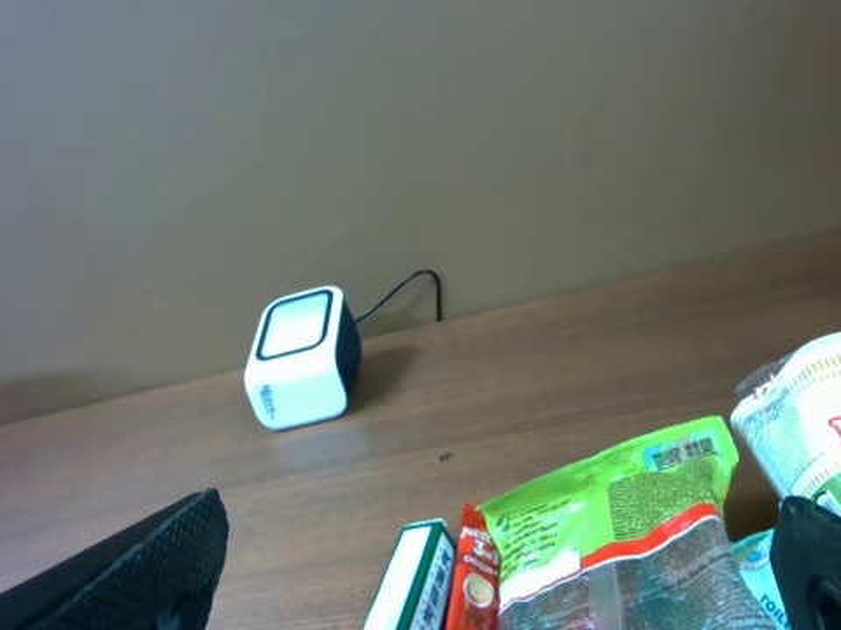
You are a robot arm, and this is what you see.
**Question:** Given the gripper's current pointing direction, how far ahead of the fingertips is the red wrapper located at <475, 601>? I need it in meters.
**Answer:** Looks like 0.128 m.

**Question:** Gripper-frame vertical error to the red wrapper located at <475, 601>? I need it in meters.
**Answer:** Move 0.180 m down.

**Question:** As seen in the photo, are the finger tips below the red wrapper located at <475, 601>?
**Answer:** No.

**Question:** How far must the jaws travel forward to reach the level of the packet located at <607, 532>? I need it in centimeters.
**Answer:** 12.9 cm ahead.

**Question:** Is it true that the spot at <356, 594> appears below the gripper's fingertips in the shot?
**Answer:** Yes.

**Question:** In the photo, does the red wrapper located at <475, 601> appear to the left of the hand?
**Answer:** Yes

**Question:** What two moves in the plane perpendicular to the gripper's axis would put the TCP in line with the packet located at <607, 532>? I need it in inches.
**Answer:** You'd move 2.0 in right and 5.3 in down.

